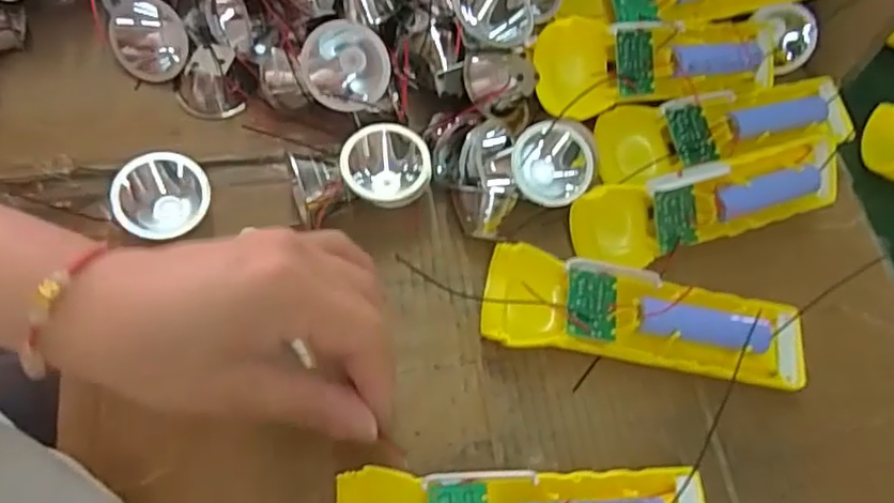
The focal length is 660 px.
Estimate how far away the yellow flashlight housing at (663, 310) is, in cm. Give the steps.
Opposite edges: (483, 291), (804, 343)
True size ~ 16.2 cm
Apparent size = sqrt((804 - 483)**2 + (343 - 291)**2) = 325 px
Depth = focal length * true size / apparent size = 660 * 16.2 / 325 = 32.9 cm
